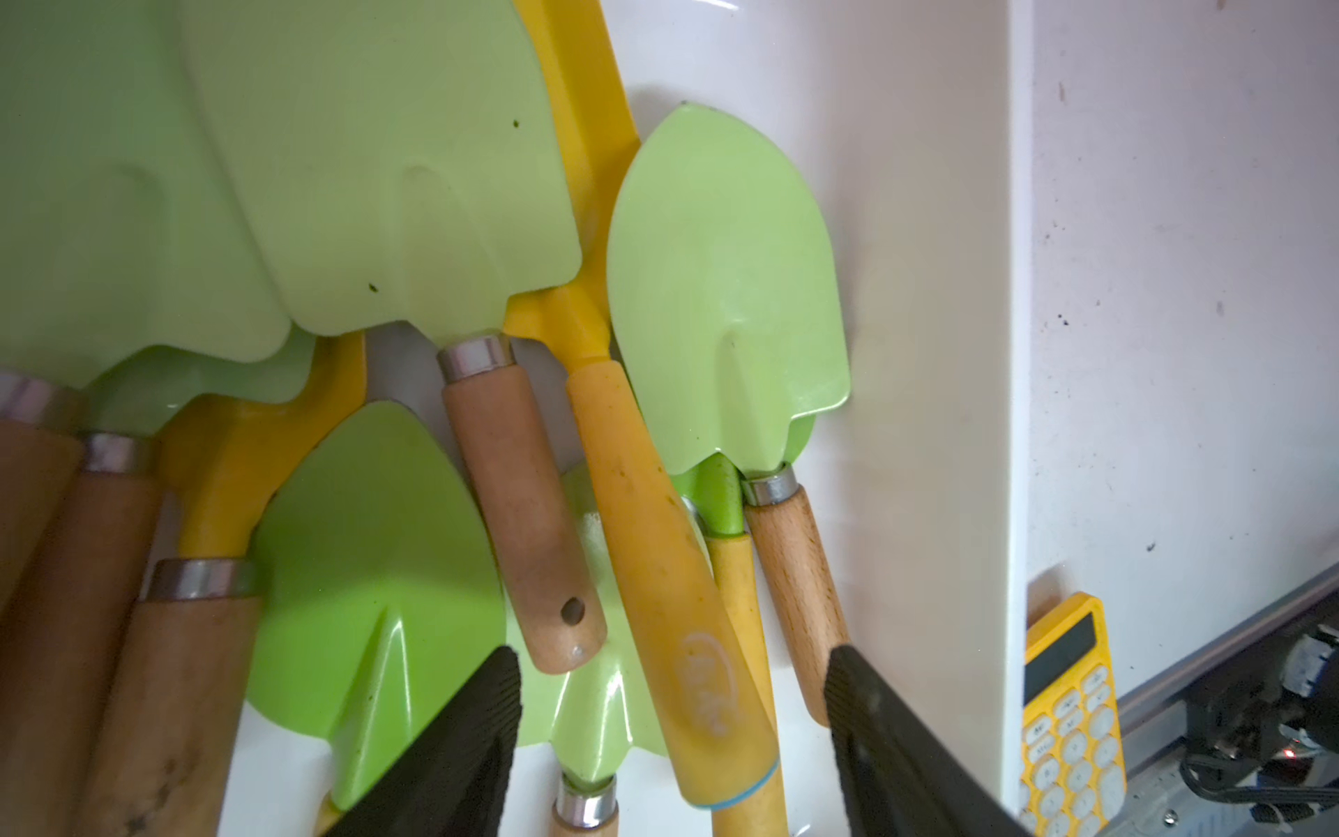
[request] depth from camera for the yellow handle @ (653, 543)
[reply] 11 cm.
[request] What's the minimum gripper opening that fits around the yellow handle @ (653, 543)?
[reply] 2 cm.
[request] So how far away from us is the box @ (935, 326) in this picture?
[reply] 13 cm.
